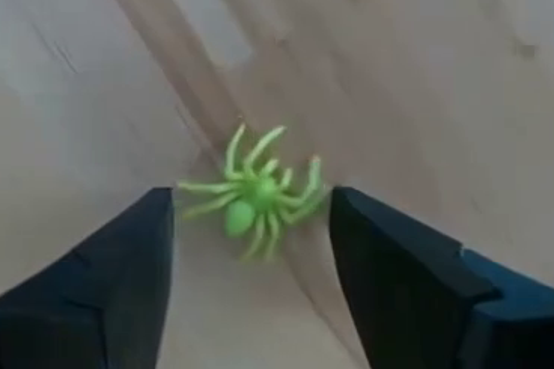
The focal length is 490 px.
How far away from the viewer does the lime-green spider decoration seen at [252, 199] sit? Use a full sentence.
The lime-green spider decoration seen at [252, 199] appears at a camera distance of 11.3 cm.
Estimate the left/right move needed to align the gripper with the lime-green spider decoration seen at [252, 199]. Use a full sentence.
In the left-right direction, the lime-green spider decoration seen at [252, 199] is displaced from the claw by 0.1 cm to the left.
